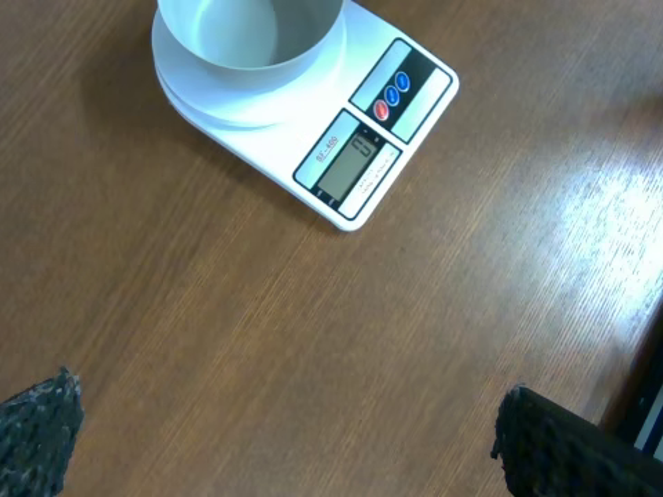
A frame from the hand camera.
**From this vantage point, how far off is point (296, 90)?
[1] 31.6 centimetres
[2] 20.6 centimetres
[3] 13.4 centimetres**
[1] 31.6 centimetres

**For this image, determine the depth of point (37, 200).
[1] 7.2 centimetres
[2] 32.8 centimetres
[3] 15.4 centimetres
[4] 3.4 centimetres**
[2] 32.8 centimetres

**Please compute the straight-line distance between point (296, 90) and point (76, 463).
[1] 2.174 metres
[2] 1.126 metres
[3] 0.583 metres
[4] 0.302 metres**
[4] 0.302 metres

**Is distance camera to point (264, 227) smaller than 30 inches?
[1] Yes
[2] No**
[1] Yes

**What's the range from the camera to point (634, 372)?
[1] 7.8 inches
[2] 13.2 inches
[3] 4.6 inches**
[2] 13.2 inches

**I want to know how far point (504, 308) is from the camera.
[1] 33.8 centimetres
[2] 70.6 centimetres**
[1] 33.8 centimetres

